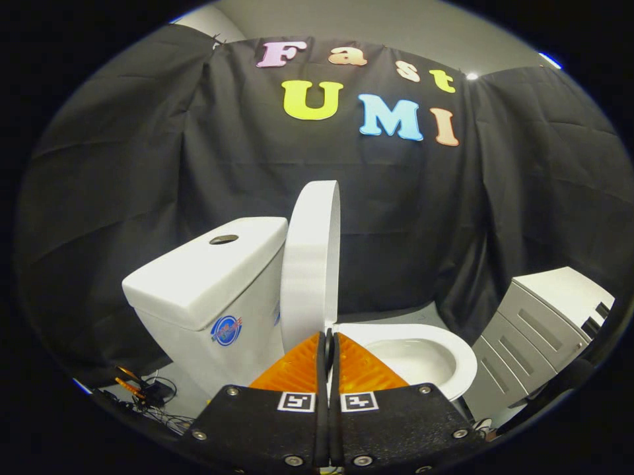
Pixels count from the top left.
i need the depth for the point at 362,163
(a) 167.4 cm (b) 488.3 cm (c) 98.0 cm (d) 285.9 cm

(c) 98.0 cm

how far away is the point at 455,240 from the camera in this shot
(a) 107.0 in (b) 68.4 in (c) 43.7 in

(c) 43.7 in

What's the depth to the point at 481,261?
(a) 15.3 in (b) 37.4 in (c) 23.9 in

(b) 37.4 in

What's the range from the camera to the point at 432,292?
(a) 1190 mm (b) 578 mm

(a) 1190 mm

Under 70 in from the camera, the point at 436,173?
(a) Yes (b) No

(a) Yes

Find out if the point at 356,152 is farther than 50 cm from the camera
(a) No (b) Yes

(b) Yes

